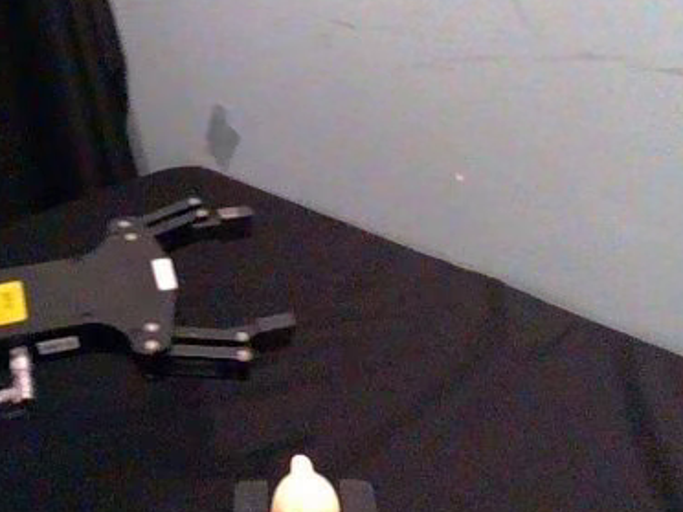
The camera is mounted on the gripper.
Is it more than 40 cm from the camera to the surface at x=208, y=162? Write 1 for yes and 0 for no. 1
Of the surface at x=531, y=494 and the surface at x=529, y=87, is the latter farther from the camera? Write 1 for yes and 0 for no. 1
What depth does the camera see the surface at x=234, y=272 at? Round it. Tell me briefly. It's roughly 62 cm from the lens.
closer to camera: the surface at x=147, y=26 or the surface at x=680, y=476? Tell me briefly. The surface at x=680, y=476 is closer to the camera.
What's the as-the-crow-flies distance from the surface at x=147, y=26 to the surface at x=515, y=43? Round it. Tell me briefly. Somewhere around 49 cm.
